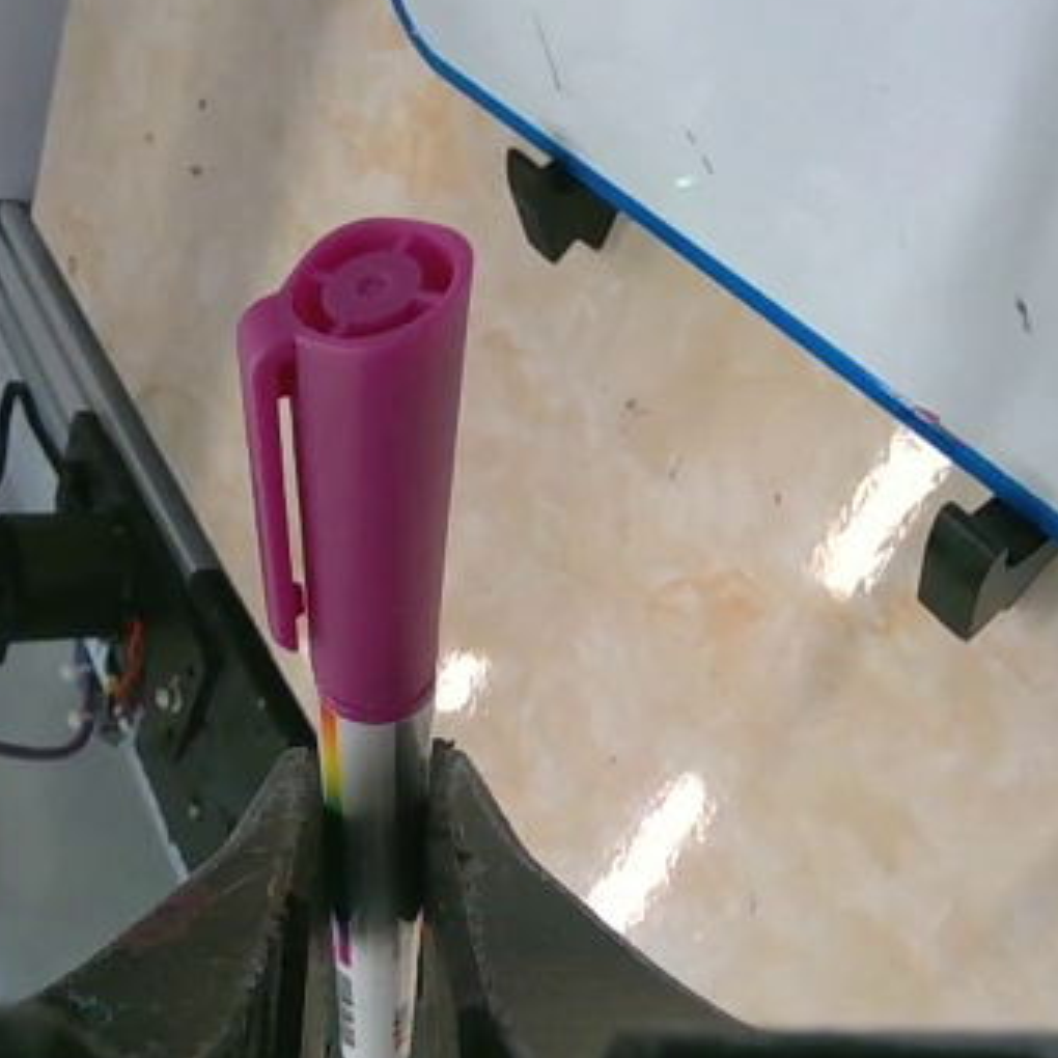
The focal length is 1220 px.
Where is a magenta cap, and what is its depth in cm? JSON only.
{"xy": [359, 340], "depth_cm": 7.4}
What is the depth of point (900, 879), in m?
0.27
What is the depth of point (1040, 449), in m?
0.23
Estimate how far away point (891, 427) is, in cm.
26.1
